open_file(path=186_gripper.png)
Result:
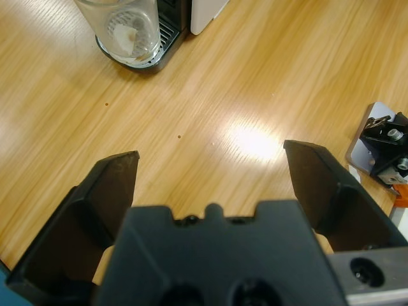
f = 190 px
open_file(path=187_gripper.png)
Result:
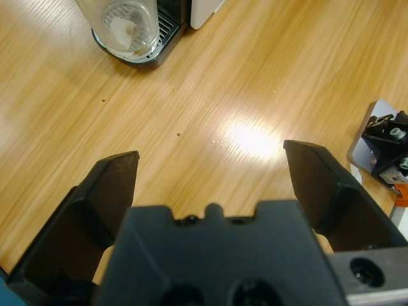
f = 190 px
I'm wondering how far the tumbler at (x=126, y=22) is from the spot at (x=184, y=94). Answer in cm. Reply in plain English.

The 3D distance between the spot at (x=184, y=94) and the tumbler at (x=126, y=22) comes to 9.6 centimetres.

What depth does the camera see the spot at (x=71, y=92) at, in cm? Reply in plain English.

From the look of it, the spot at (x=71, y=92) is 22.3 centimetres from the camera.

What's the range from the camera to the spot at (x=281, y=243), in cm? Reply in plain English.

The range from the camera to the spot at (x=281, y=243) is 4.7 centimetres.

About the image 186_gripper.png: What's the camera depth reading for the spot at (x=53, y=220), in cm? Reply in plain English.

The distance from the camera to the spot at (x=53, y=220) is 6.4 centimetres.

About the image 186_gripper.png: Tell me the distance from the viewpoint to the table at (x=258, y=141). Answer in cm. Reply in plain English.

Relative to the camera, the table at (x=258, y=141) sits at a depth of 26.1 centimetres.

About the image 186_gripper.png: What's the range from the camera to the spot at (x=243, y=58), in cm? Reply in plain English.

Seen from the camera, the spot at (x=243, y=58) lies at a depth of 26.8 centimetres.

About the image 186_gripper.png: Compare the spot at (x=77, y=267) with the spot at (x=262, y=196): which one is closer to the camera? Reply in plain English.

Between the spot at (x=262, y=196) and the spot at (x=77, y=267), the nearer to the camera turns out to be the spot at (x=77, y=267).

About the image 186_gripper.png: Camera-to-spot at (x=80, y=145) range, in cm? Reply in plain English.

The camera sees the spot at (x=80, y=145) at a depth of 22.8 centimetres.

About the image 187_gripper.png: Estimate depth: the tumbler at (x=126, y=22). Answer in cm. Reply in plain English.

The tumbler at (x=126, y=22) has a depth from the camera of 16.3 centimetres.

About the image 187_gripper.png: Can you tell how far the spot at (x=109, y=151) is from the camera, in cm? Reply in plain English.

The spot at (x=109, y=151) lies at roughly 22.6 centimetres from the camera.

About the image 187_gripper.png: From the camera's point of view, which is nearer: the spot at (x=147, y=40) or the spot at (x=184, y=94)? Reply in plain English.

Of the spot at (x=147, y=40) and the spot at (x=184, y=94), nearest the camera position is the spot at (x=147, y=40).

